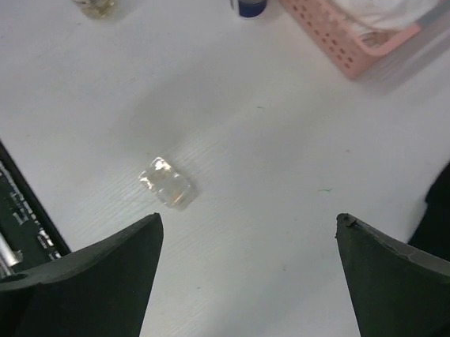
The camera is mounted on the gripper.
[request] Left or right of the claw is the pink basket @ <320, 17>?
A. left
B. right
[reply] B. right
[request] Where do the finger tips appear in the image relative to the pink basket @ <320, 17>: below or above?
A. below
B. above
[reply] A. below
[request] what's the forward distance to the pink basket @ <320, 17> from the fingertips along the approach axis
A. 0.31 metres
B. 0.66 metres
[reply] A. 0.31 metres
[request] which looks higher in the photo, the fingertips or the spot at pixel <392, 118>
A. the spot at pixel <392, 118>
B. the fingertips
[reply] A. the spot at pixel <392, 118>
